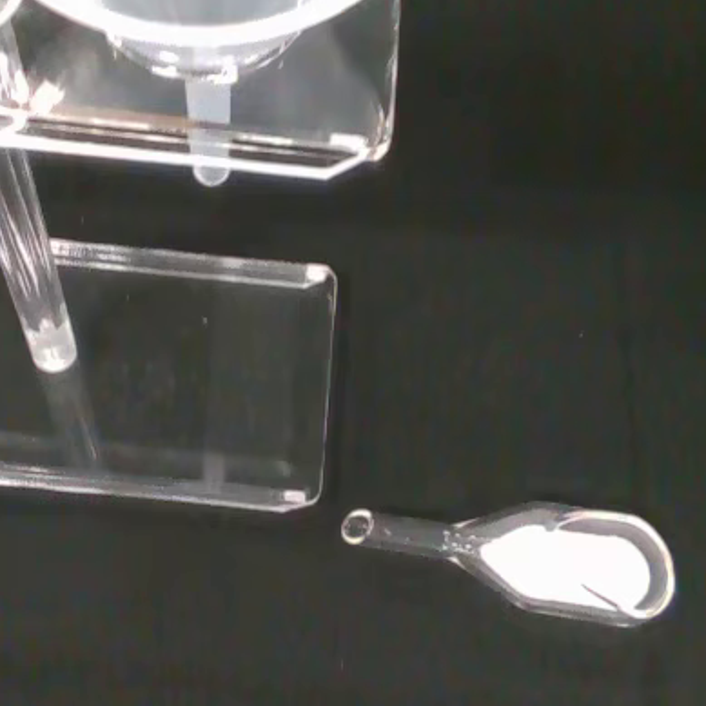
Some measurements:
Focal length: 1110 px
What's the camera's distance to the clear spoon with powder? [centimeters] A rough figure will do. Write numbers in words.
Thirty-seven centimetres.

